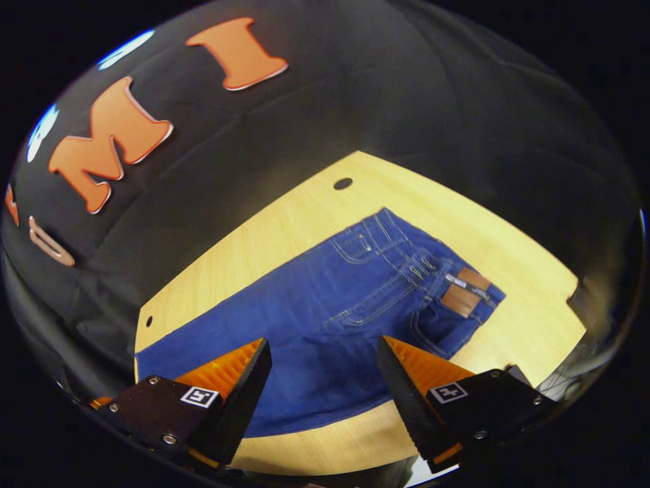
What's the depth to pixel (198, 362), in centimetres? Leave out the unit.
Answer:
35.3
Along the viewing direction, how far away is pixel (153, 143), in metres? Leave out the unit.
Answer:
0.342
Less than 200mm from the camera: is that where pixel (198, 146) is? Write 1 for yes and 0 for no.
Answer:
0
